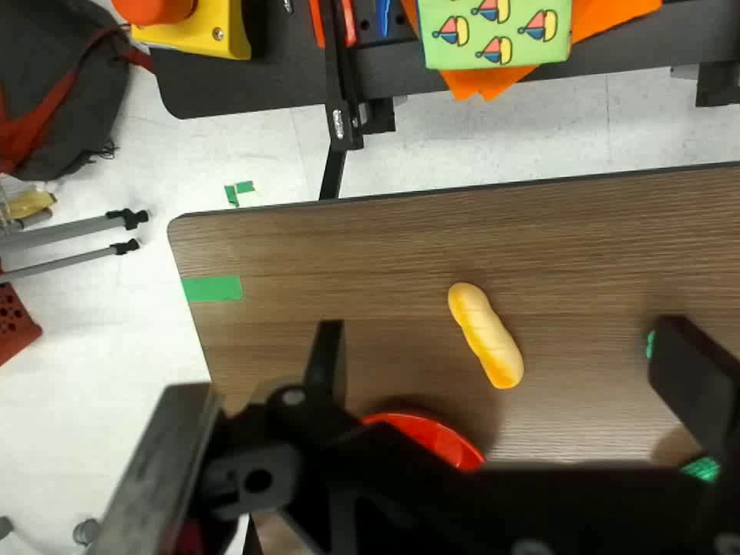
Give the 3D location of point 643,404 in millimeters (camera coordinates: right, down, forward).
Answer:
(231, 107, 466)

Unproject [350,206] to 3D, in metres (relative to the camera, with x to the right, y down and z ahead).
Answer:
(-0.016, -0.058, 0.464)

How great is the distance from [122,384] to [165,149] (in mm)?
667

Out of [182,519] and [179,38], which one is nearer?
[182,519]

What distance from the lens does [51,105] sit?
112.4 centimetres

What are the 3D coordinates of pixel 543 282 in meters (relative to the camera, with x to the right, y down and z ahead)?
(0.139, 0.004, 0.447)

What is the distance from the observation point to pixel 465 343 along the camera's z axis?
1.599ft

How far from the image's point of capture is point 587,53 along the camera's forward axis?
0.406 m

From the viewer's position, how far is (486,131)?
3.401 feet

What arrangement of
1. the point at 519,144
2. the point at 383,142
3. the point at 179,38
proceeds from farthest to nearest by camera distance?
1. the point at 383,142
2. the point at 519,144
3. the point at 179,38

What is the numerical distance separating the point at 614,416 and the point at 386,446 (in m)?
0.448

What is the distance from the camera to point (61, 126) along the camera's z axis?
45.04 inches

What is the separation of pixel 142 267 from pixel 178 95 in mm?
953

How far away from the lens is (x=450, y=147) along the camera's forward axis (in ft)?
3.496

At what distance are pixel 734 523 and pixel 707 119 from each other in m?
1.052

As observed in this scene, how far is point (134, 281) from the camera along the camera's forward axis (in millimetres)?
1393

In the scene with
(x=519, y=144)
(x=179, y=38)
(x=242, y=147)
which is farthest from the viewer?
(x=242, y=147)

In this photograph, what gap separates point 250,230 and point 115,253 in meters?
0.935

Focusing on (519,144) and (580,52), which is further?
(519,144)

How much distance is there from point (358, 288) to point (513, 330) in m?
0.137

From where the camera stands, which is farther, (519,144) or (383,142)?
(383,142)

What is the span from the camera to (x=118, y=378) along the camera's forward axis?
5.030 ft

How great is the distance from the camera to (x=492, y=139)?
1.039 m
